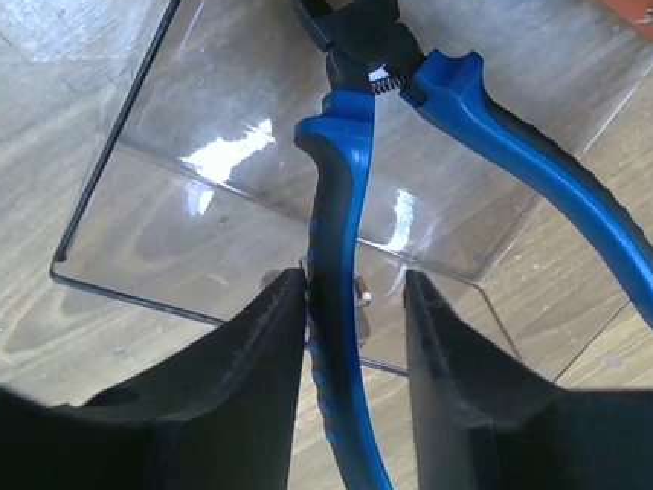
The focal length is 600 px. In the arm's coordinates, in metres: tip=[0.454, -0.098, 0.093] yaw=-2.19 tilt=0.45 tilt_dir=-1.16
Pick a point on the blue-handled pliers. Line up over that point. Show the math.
Blue-handled pliers: at (373, 52)
Spot straight below the gripper: (353, 281)
Error right in the picture ~ 0.008 m
Error up in the picture ~ 0.054 m
Picture right, in the arm's axes = (cos(yaw), sin(yaw)) = (cos(-2.19), sin(-2.19)) = (-0.580, -0.814)
Picture up, in the arm's axes = (-sin(yaw), cos(yaw)) = (0.814, -0.580)
Move = error right * picture right + error up * picture up = 0.008 * (-0.580, -0.814) + 0.054 * (0.814, -0.580) = (0.039, -0.038) m
Goal = tip + move = (0.454, -0.098) + (0.039, -0.038) = (0.493, -0.136) m
Distance to move = sqrt(0.039**2 + (-0.038)**2) = 0.054 m
Lined up already (within 0.02 m)? 0.054 >= 0.02, so no
